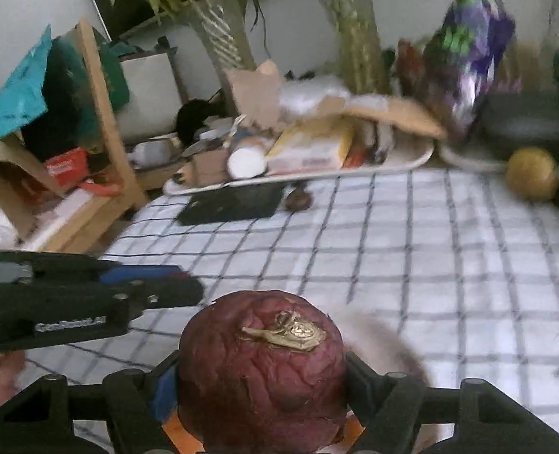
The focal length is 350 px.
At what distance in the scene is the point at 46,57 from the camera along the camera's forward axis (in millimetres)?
766

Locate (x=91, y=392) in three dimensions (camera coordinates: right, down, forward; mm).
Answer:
(-49, 42, 76)

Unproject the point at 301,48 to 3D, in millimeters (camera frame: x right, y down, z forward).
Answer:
(74, -563, 1015)

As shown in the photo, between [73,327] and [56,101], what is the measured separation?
3.382 ft

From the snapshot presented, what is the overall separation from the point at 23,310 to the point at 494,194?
1.382ft

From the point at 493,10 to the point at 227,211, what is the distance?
1.530 ft

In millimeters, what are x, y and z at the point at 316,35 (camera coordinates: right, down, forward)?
(115, -590, 977)

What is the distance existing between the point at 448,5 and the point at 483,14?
0.594m

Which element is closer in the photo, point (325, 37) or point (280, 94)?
point (280, 94)

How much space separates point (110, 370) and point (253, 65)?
55.7cm

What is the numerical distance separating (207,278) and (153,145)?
2.449ft

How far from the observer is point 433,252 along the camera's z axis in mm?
304

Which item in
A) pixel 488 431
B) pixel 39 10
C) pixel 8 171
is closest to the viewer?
pixel 488 431

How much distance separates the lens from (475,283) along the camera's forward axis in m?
0.259

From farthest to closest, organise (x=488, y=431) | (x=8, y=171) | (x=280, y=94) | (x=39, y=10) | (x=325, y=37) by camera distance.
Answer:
(x=39, y=10) → (x=325, y=37) → (x=8, y=171) → (x=280, y=94) → (x=488, y=431)

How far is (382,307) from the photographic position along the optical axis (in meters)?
0.271

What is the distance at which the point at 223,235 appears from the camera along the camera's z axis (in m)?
0.431

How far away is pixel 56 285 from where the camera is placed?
0.147 metres

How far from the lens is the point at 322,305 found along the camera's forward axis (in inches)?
9.90

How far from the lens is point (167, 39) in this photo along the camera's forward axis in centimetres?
110.0

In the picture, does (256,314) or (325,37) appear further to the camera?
(325,37)

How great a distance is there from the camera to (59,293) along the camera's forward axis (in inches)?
5.41
